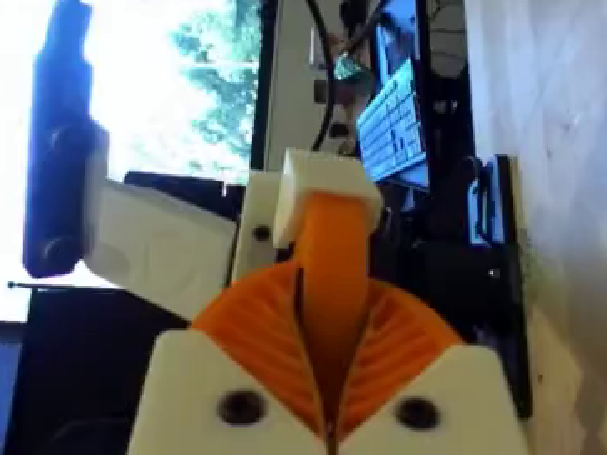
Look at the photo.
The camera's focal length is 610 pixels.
**Question:** Can you tell if point (56, 372) is closer to the camera than point (316, 318)?
a. No b. Yes
**Answer:** a

**Question:** Report the depth value at point (422, 67).
a. 75.3 cm b. 38.6 cm c. 146.9 cm
**Answer:** a

**Question:** Where along the depth axis is point (530, 367), counting from the camera?
a. 71.4 cm b. 23.0 cm c. 40.6 cm d. 13.1 cm
**Answer:** c

**Question:** Let me know whether point (298, 29) is farther from the camera than 500 cm.
a. Yes b. No
**Answer:** b

